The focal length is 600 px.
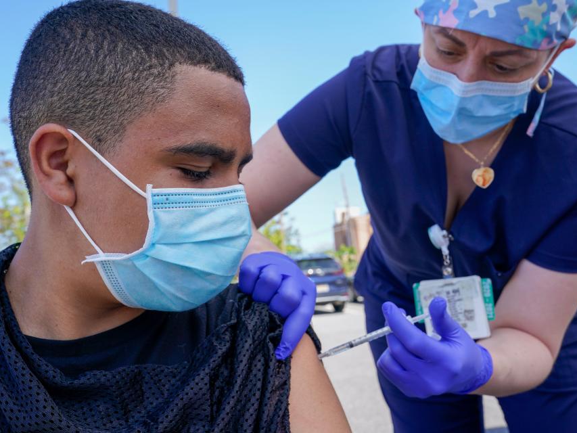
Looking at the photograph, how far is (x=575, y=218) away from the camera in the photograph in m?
1.75

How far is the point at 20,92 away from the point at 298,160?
894mm

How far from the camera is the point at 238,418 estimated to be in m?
1.22

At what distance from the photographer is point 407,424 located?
6.98 feet

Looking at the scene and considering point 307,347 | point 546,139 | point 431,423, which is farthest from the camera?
point 431,423

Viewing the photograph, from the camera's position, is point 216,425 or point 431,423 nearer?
point 216,425

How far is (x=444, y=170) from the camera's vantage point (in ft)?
6.11

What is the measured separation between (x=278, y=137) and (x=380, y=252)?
1.96ft

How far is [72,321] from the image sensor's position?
1.31 meters

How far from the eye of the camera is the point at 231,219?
52.9 inches

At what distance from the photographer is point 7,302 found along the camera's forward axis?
4.13 ft

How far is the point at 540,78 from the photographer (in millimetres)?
1825

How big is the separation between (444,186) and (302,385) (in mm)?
846

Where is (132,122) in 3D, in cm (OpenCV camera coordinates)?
(-32, -19, 124)

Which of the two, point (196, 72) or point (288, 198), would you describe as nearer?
point (196, 72)

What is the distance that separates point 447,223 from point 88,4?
1233 millimetres

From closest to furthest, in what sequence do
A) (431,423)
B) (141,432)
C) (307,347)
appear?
(141,432)
(307,347)
(431,423)

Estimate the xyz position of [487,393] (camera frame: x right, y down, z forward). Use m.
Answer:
(0.59, 0.52, 1.76)

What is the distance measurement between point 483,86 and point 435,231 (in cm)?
45

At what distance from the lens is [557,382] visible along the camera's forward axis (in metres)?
1.98

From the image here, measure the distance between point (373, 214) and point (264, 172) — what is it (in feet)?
1.29

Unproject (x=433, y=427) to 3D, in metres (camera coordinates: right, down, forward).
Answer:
(0.51, 0.74, 2.09)

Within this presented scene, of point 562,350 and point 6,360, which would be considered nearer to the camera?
point 6,360
